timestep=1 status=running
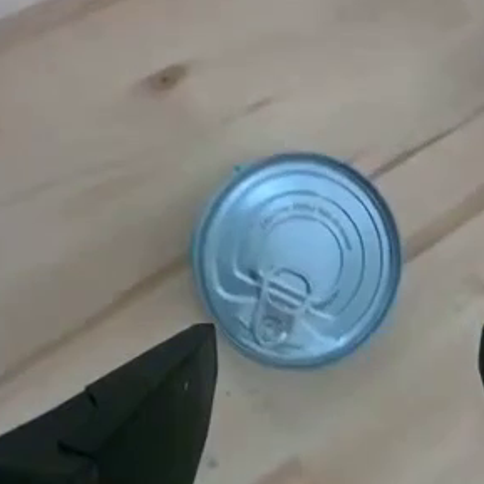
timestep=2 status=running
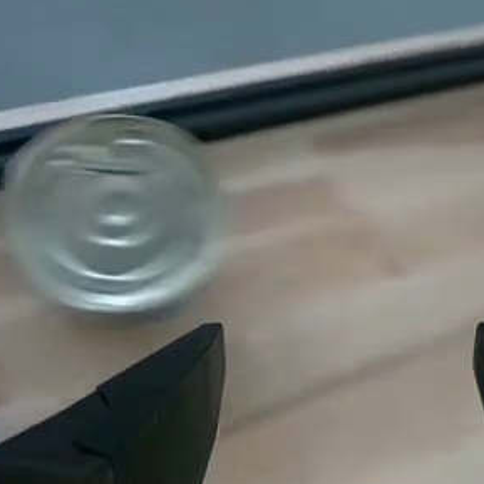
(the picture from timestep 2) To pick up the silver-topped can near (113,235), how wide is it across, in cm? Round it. 8 cm
